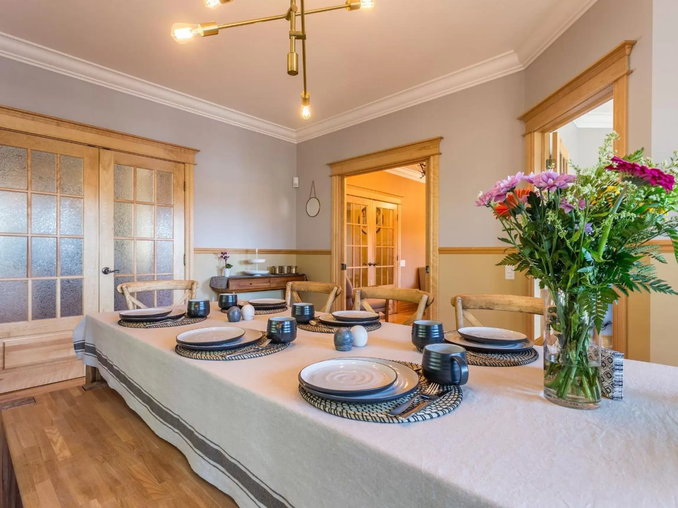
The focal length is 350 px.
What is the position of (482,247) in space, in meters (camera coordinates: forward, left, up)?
(2.99, -1.24, 0.06)

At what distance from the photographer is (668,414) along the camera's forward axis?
63cm

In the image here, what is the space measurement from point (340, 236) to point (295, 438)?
11.8ft

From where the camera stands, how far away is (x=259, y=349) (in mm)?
1037

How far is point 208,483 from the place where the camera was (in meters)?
0.93

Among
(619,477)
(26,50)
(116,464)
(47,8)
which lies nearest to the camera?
(619,477)

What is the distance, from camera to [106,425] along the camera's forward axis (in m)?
1.23

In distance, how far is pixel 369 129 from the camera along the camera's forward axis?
3873mm

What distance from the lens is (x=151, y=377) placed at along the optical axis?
1.06 m

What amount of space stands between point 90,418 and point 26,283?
7.04 feet

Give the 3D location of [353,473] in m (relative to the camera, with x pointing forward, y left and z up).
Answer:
(0.53, -0.02, -0.34)

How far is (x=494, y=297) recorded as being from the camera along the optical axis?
5.03 ft

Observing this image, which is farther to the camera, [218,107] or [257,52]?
[218,107]

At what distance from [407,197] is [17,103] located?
5.46 metres

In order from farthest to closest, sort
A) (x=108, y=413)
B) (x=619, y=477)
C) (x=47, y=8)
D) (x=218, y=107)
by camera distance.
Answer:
(x=218, y=107)
(x=47, y=8)
(x=108, y=413)
(x=619, y=477)

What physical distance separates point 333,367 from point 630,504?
1.82 feet

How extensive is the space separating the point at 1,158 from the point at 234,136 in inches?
80.0

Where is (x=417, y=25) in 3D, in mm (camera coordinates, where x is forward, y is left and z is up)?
(2445, -552, 1618)

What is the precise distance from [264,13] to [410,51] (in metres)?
1.16

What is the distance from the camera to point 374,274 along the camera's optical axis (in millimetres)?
5812

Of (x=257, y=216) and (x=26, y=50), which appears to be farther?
(x=257, y=216)

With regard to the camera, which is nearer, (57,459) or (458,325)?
(57,459)

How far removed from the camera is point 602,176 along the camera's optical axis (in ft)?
2.24
